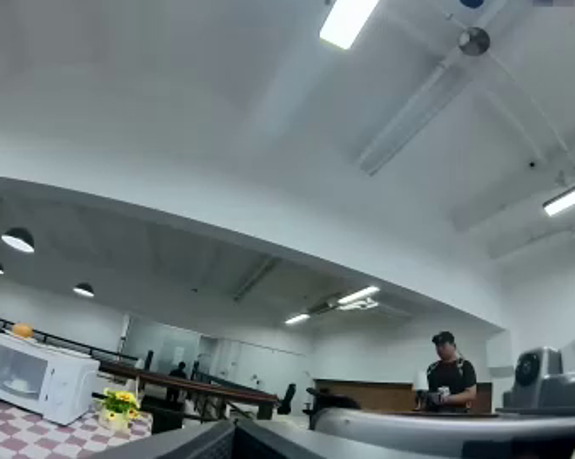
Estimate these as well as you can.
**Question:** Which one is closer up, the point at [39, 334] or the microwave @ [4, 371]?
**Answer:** It's the microwave @ [4, 371].

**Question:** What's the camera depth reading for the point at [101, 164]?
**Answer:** Roughly 5.8 ft.

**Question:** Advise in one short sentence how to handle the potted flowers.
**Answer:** Grip the pot gently and keep it upright so the petals aren't crushed.

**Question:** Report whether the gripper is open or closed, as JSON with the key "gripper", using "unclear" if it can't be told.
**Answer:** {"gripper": "unclear"}

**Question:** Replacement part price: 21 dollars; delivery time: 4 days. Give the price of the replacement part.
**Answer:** 21 dollars

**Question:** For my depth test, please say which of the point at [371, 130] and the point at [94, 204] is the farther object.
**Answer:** The point at [371, 130] is farther.

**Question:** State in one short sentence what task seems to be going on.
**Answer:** No clear task can be made out, though a person in a black cap is standing and looking down toward their hands.

